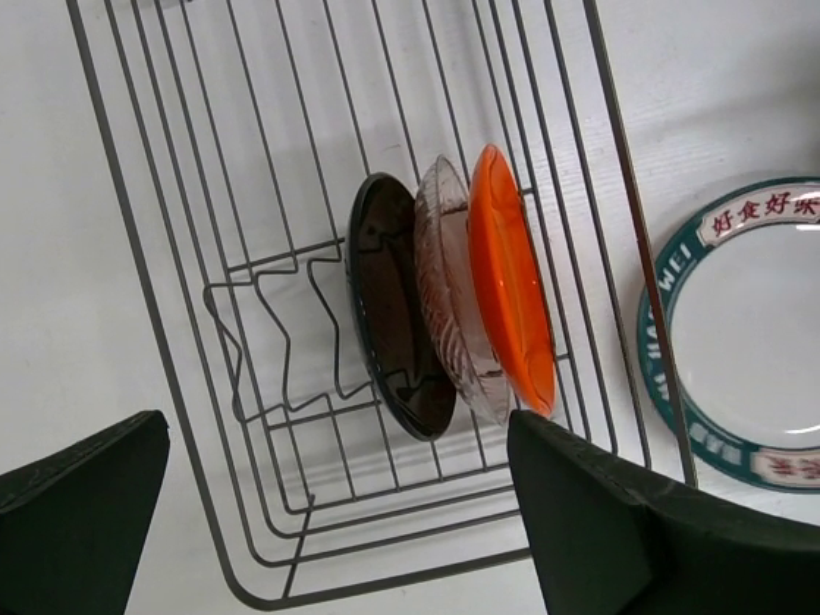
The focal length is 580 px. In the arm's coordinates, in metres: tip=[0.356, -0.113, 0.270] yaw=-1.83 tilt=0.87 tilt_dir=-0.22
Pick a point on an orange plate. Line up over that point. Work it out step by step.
Orange plate: at (512, 279)
Going straight down, the gripper lands at: (366, 375)
Offset right in the picture ~ 0.073 m
Offset up in the picture ~ 0.050 m
Picture right, in the arm's axes = (cos(yaw), sin(yaw)) = (cos(-1.83), sin(-1.83)) = (-0.256, -0.967)
Picture up, in the arm's axes = (-sin(yaw), cos(yaw)) = (0.967, -0.256)
Move = offset right * picture right + offset up * picture up = 0.073 * (-0.256, -0.967) + 0.050 * (0.967, -0.256) = (0.030, -0.083) m
New position = tip + move = (0.356, -0.113) + (0.030, -0.083) = (0.386, -0.196) m
Length of the move = sqrt(0.030**2 + (-0.083)**2) = 0.088 m
Lined up already (within 0.02 m)? 0.088 >= 0.02, so no
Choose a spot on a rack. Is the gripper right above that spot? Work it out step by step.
Rack: at (191, 395)
Going straight down, the gripper lands at: (366, 375)
Offset right in the picture ~ -0.126 m
Offset up in the picture ~ -0.014 m
Picture right, in the arm's axes = (cos(yaw), sin(yaw)) = (cos(-1.83), sin(-1.83)) = (-0.256, -0.967)
Picture up, in the arm's axes = (-sin(yaw), cos(yaw)) = (0.967, -0.256)
Move = offset right * picture right + offset up * picture up = -0.126 * (-0.256, -0.967) + (-0.014) * (0.967, -0.256) = (0.019, 0.125) m
New position = tip + move = (0.356, -0.113) + (0.019, 0.125) = (0.375, 0.012) m
Length of the move = sqrt(0.019**2 + 0.125**2) = 0.126 m
Lined up (within 0.02 m)? 0.126 >= 0.02, so no
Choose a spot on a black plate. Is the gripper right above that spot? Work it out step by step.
Black plate: at (396, 308)
Going straight down, the gripper lands at: (366, 375)
Offset right in the picture ~ 0.019 m
Offset up in the picture ~ 0.038 m
Picture right, in the arm's axes = (cos(yaw), sin(yaw)) = (cos(-1.83), sin(-1.83)) = (-0.256, -0.967)
Picture up, in the arm's axes = (-sin(yaw), cos(yaw)) = (0.967, -0.256)
Move = offset right * picture right + offset up * picture up = 0.019 * (-0.256, -0.967) + 0.038 * (0.967, -0.256) = (0.032, -0.028) m
New position = tip + move = (0.356, -0.113) + (0.032, -0.028) = (0.388, -0.141) m
Length of the move = sqrt(0.032**2 + (-0.028)**2) = 0.043 m
Lined up (within 0.02 m)? 0.043 >= 0.02, so no
